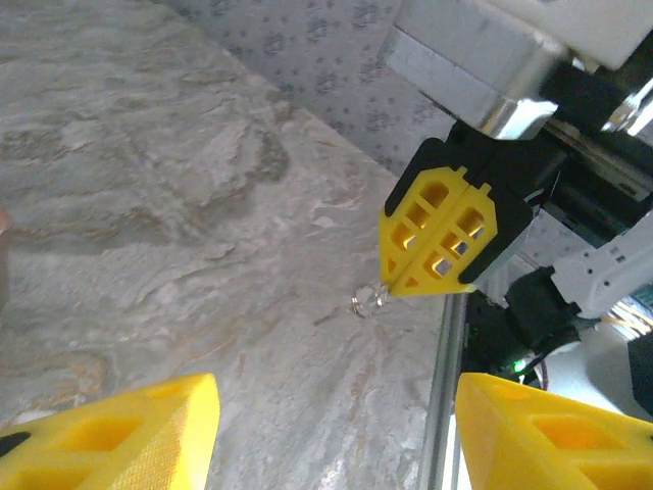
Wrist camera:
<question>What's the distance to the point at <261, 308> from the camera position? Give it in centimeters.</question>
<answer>39.9 cm</answer>
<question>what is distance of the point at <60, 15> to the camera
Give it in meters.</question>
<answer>0.514 m</answer>
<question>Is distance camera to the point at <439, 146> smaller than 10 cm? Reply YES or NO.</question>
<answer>NO</answer>
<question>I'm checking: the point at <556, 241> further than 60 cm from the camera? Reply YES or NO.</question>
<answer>YES</answer>
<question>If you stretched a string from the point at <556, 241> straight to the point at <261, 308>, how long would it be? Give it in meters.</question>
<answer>0.609 m</answer>
